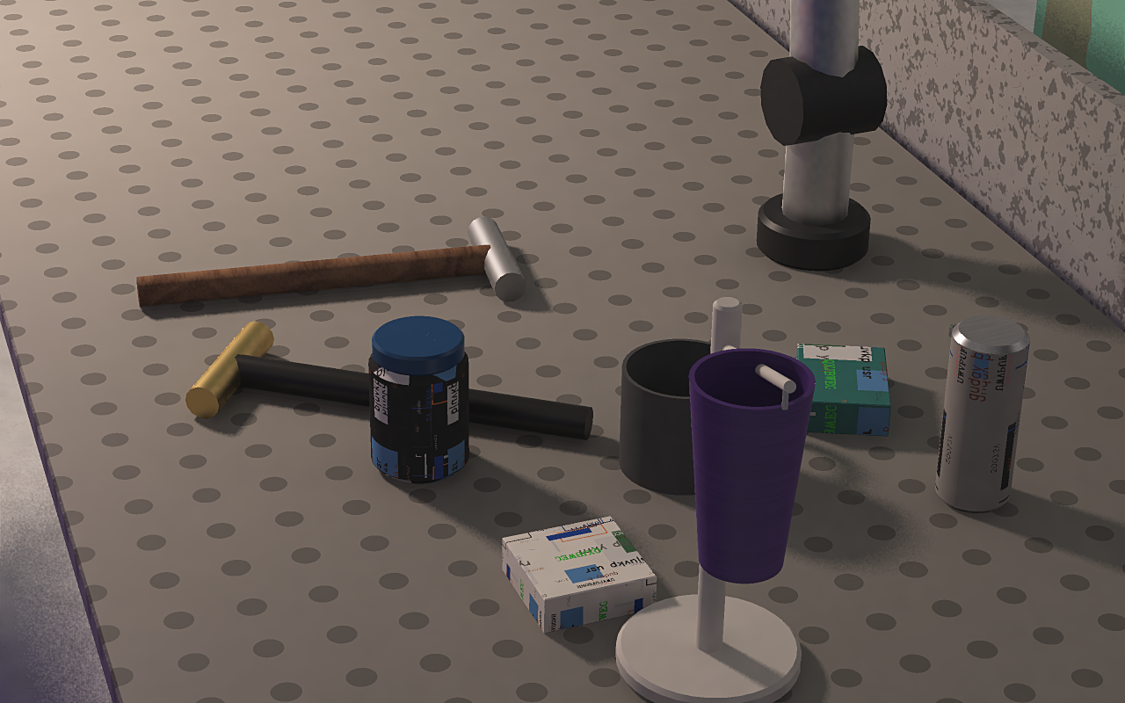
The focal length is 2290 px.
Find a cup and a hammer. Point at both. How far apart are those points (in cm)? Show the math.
Cup: at (746, 460), depth ≈ 120.2 cm
Hammer: at (347, 272), depth ≈ 189.3 cm
Difference across the image ≈ 30.0 cm
Depth difference = 189.3 − 120.2 = 69.1 cm
Distance = √(difference across the image² + depth difference²) = √(30.0² + 69.1²) = 75.3 cm
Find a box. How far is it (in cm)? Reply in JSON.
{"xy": [848, 389], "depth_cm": 171.5}
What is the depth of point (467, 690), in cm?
142.7
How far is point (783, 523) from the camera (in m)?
1.237
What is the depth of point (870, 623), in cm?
149.7
